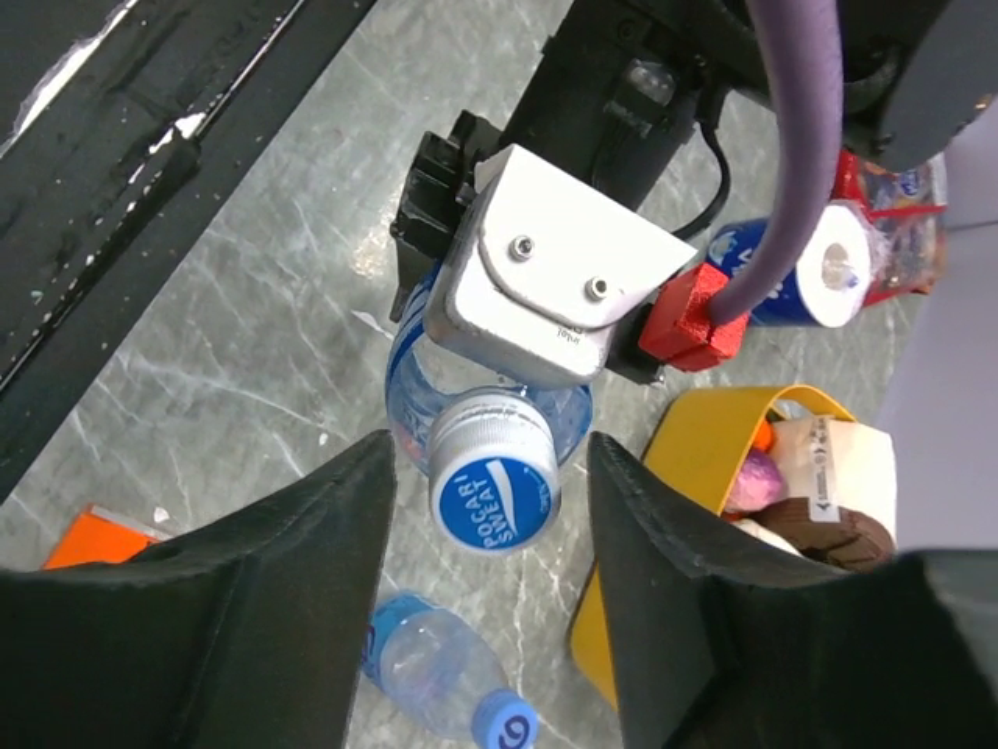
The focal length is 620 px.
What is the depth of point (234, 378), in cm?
39.0
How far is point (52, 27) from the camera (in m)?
0.330
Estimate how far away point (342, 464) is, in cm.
11.8
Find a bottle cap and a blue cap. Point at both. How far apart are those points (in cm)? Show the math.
Bottle cap: at (493, 464), depth: about 13.2 cm
Blue cap: at (504, 724), depth: about 31.6 cm
Difference across the image: about 16.3 cm
Depth difference = 31.6 - 13.2 = 18.4 cm
Total distance = sqrt(difference across the image^2 + depth difference^2) = sqrt(16.3^2 + 18.4^2) = 24.6 cm
